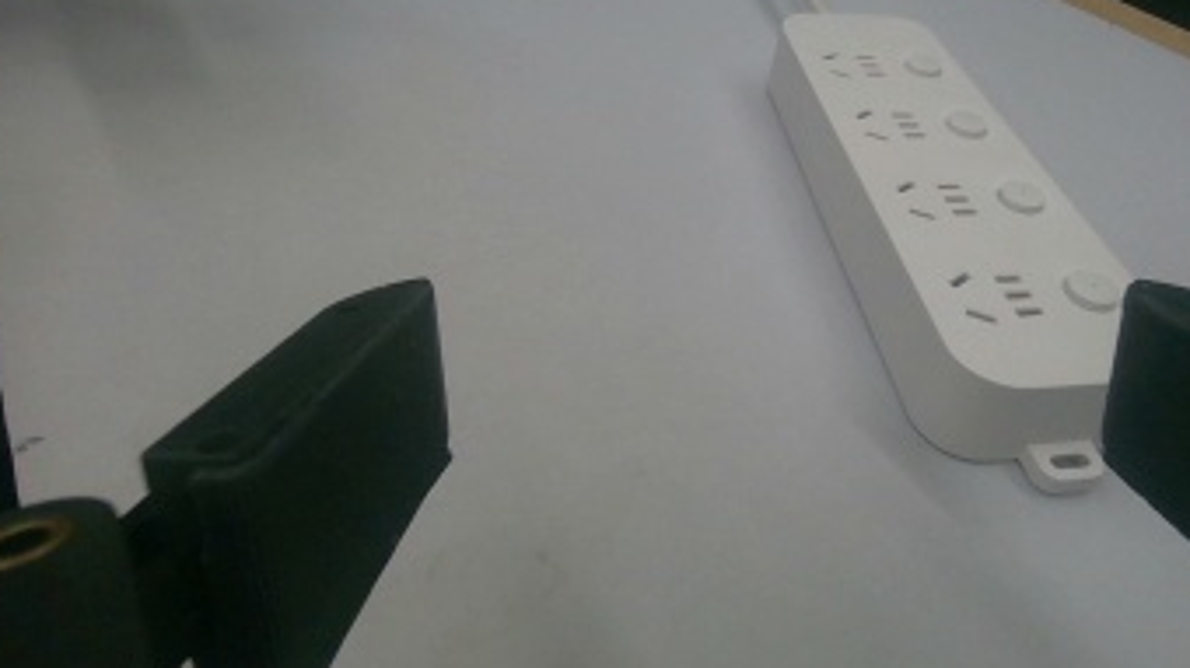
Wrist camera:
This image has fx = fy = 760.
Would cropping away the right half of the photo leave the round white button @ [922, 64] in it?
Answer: No
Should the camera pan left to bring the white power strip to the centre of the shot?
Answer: No
